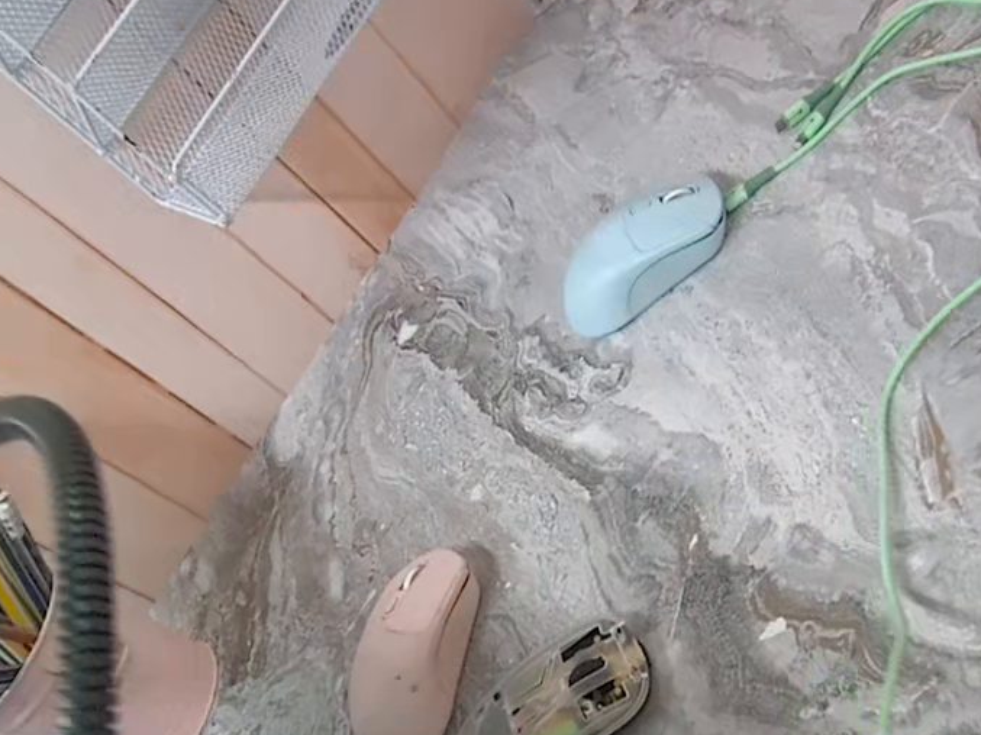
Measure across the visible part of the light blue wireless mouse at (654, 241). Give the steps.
Real size ≈ 10.6 cm
Endpoints: (565, 310), (721, 190)
Size in pixels = sqrt((721 - 565)^2 + (310 - 190)^2) = 197 px
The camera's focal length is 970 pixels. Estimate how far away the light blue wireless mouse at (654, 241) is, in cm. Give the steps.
Distance = focal length * real size / size in pixels = 970 * 10.6 / 197 = 52.2 cm
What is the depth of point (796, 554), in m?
0.418
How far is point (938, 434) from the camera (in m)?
0.405
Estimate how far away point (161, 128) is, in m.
0.641
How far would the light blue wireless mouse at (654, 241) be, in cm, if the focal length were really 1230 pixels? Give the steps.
Distance = focal length * real size / size in pixels = 1230 * 10.6 / 197 = 66.2 cm
